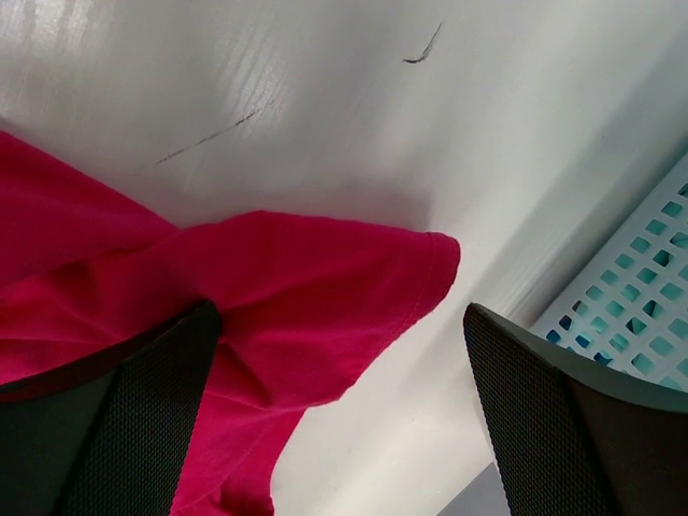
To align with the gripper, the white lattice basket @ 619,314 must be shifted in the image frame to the left.
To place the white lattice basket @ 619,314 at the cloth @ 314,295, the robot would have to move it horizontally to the left in the image.
